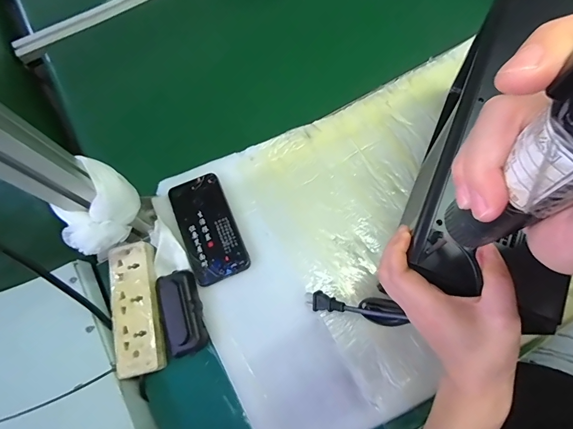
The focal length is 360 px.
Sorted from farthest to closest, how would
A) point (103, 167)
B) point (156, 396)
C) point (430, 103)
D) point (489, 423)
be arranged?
point (430, 103) > point (156, 396) > point (103, 167) > point (489, 423)

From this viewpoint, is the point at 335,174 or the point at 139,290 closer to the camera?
the point at 139,290

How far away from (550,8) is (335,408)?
0.517 meters

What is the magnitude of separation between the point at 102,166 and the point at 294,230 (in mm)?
251

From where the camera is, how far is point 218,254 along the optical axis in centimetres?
50.1

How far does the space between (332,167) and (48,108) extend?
0.580m

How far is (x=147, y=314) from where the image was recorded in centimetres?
47.3

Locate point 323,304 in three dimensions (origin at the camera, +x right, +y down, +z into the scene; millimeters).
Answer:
(48, 116, 458)

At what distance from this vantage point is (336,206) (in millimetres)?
520

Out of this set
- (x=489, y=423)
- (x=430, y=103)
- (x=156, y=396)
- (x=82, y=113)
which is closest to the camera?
(x=489, y=423)

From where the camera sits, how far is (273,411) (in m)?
0.446

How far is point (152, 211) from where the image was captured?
527 mm

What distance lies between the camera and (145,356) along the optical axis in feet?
1.505

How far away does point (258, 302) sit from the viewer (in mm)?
485

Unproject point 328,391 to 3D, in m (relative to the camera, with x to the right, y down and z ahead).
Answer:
(0.053, 0.223, 0.450)

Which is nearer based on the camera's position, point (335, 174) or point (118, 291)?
point (118, 291)

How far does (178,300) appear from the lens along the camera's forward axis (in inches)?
18.60

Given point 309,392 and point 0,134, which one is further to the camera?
point 309,392

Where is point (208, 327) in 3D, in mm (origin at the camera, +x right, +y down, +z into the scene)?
(-102, 149, 480)

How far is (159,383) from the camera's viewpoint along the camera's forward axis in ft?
1.546

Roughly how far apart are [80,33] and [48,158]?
0.485 metres

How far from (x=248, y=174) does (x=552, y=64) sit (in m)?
0.459

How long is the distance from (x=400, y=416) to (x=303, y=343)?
146 mm
